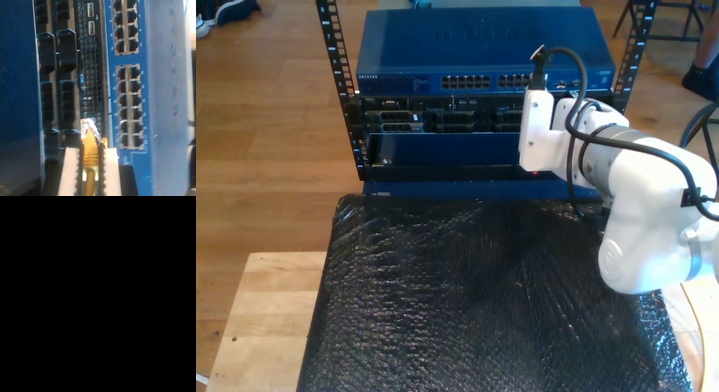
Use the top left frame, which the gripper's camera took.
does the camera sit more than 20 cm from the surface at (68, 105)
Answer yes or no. yes
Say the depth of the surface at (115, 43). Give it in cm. 28.0 cm
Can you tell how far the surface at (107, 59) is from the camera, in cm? 28.4 cm
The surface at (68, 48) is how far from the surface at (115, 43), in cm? 5.2 cm
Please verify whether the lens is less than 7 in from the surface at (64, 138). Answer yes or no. no
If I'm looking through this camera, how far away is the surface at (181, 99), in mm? 425 mm
